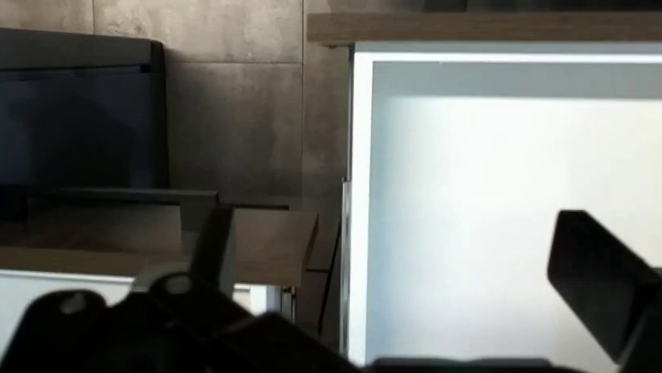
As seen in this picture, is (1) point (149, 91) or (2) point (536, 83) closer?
(2) point (536, 83)

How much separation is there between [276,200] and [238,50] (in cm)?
33.1

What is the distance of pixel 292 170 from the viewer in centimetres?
127.1

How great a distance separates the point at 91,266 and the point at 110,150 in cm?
58.2

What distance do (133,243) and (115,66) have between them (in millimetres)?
628

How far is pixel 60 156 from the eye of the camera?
32.39 inches

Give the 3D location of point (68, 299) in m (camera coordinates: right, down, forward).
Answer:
(-0.047, 0.020, 0.103)

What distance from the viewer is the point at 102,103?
0.96 m

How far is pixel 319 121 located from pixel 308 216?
69.6 centimetres

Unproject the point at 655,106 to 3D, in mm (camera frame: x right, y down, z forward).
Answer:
(265, -66, 505)

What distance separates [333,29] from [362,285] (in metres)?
0.19

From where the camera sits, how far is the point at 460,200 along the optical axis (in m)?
0.52

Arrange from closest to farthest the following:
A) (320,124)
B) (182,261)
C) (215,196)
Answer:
(182,261), (215,196), (320,124)

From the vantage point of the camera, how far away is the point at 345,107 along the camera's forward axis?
1237mm

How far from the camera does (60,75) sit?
2.697 ft

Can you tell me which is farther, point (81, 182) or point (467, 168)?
point (81, 182)

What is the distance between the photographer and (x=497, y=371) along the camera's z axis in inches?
3.87

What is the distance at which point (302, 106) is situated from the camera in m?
1.24

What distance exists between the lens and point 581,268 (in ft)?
0.49

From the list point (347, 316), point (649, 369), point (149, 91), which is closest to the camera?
point (649, 369)

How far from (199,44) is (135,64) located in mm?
174

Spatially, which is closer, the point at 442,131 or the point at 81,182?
the point at 442,131

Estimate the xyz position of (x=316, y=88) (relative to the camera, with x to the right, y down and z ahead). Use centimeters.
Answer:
(-3.0, -20.6, 123.0)
